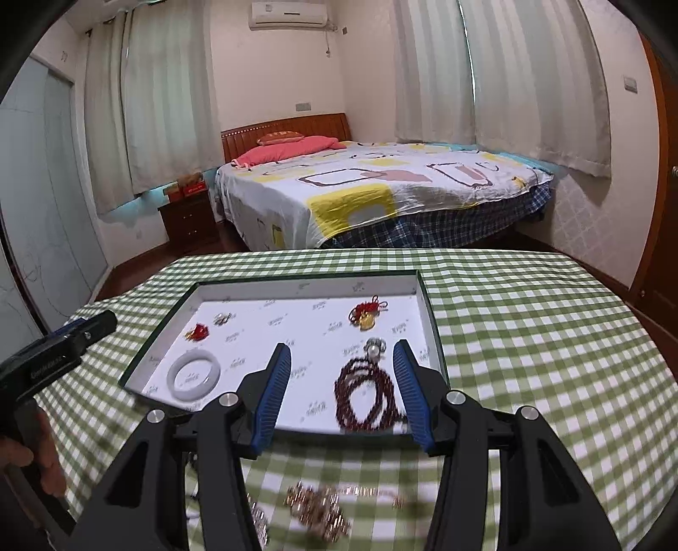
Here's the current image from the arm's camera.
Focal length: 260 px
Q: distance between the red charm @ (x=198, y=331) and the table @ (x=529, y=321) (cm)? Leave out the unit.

41.9

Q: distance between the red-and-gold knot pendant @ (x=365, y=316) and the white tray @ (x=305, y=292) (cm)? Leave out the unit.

9.7

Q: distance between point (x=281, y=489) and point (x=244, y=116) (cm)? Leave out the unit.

272.3

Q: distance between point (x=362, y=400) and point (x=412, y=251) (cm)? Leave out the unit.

33.2

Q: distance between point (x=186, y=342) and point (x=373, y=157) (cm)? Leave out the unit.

120.2

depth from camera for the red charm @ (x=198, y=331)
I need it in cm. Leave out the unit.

30.0

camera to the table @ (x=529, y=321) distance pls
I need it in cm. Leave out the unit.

25.6

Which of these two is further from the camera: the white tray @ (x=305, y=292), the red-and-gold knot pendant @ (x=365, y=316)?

white tray

